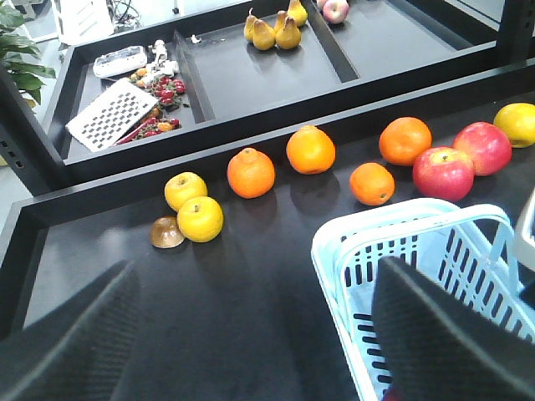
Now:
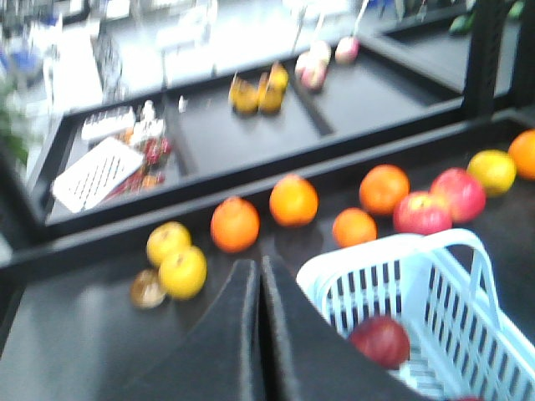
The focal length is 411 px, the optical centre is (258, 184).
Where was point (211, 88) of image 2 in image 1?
[225, 26]
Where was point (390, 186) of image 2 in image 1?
[412, 139]
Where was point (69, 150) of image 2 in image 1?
[82, 89]
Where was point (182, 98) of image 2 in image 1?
[194, 36]
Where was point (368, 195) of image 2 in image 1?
[388, 147]
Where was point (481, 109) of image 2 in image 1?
[515, 54]
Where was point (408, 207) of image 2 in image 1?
[429, 161]
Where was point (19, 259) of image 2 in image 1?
[41, 198]
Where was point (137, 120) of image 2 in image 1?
[149, 60]
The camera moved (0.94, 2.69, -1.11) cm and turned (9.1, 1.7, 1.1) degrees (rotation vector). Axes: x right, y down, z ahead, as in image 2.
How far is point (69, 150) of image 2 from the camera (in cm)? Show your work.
Match in image 1: (82, 89)
Lens distortion: small
Corrected for the turn = (82, 89) rotated by (-9.1, -1.7, -1.1) degrees = (70, 159)
Parallax in y = 159 - 150 = 9 px, too small to triangulate
Estimated depth ~ 131.9 cm
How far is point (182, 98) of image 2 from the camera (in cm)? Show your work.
Match in image 1: (194, 36)
Lens distortion: small
Corrected for the turn = (194, 36) rotated by (-9.1, -1.7, -1.1) degrees = (182, 107)
Parallax in y = 107 - 98 = 9 px, too small to triangulate
Estimated depth ~ 150.1 cm
